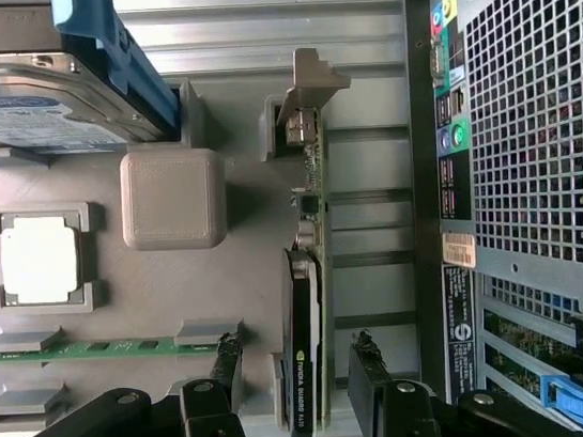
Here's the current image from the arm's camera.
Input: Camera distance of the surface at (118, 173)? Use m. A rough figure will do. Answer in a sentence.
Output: The surface at (118, 173) appears at a camera distance of 0.25 meters.
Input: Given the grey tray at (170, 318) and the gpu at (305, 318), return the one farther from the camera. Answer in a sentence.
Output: Measured from the camera, the farther of the grey tray at (170, 318) and the gpu at (305, 318) is the grey tray.
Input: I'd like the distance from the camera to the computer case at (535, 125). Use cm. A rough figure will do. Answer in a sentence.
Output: The computer case at (535, 125) is at a depth of 17 centimeters.
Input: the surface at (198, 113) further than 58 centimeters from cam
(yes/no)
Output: no
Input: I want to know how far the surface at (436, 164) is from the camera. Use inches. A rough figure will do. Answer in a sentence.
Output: In this image, the depth of the surface at (436, 164) is roughly 10 inches.
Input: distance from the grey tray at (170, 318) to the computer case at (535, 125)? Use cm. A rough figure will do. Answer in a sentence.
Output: Between the grey tray at (170, 318) and the computer case at (535, 125), the distance is 22 centimeters.
